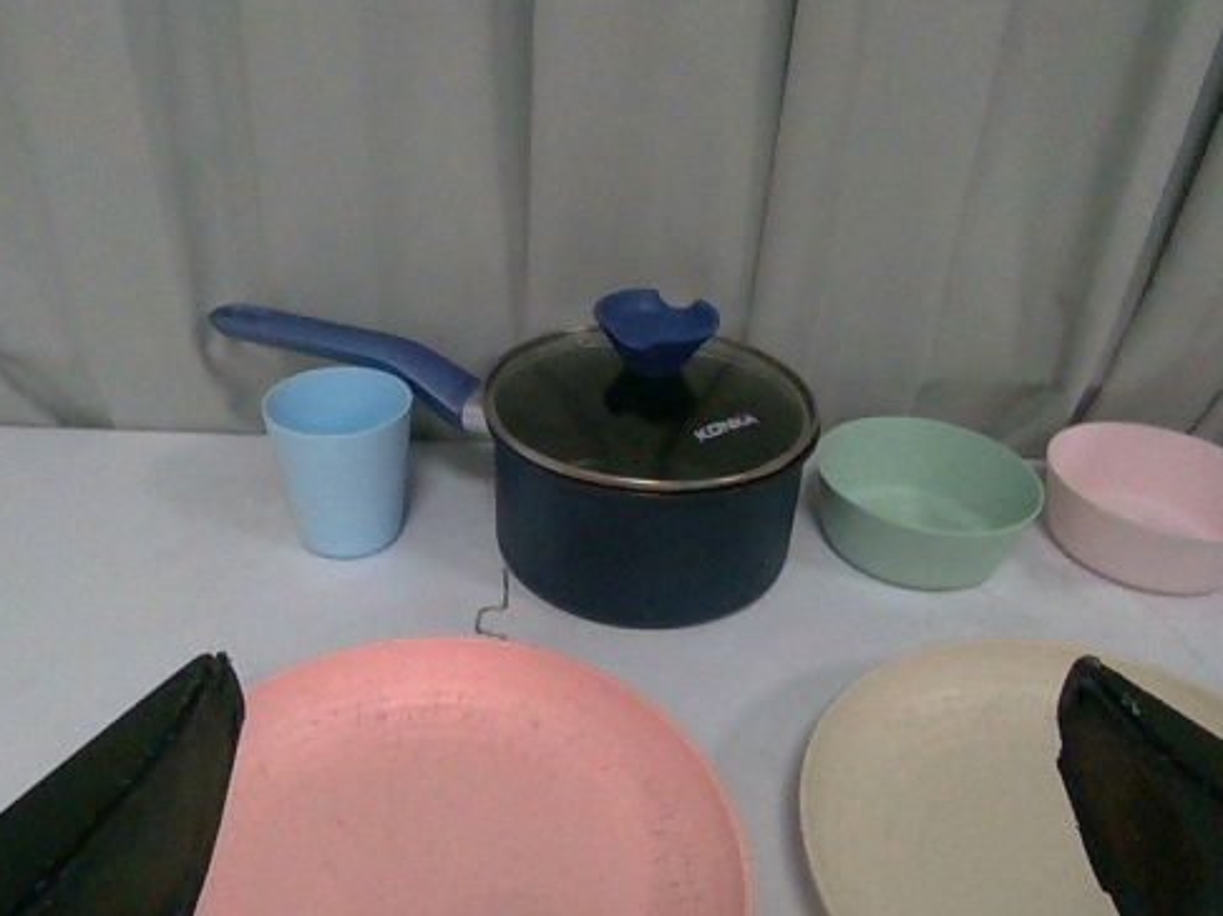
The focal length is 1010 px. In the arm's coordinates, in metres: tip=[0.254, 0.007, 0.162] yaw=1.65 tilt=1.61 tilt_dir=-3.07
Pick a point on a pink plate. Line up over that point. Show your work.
Pink plate: pixel (466, 856)
Spot straight below the gripper: below the image
Gap right in the image ≈ -0.025 m
Gap up in the image ≈ 0.187 m
Image right, in the arm's axes = (cos(yaw), sin(yaw)) = (cos(1.65), sin(1.65)) = (-0.079, 0.997)
Image up, in the arm's axes = (-sin(yaw), cos(yaw)) = (-0.997, -0.079)
Move = gap right · image right + gap up · image up = -0.025 · (-0.079, 0.997) + 0.187 · (-0.997, -0.079) = (-0.184, -0.040) m
Goal = tip + move = (0.254, 0.007) + (-0.184, -0.040) = (0.070, -0.033) m
Distance to move = √((-0.184)² + (-0.040)²) = 0.188 m
Lined up before the move (within 0.02 m)? 0.188 ≥ 0.02, so no
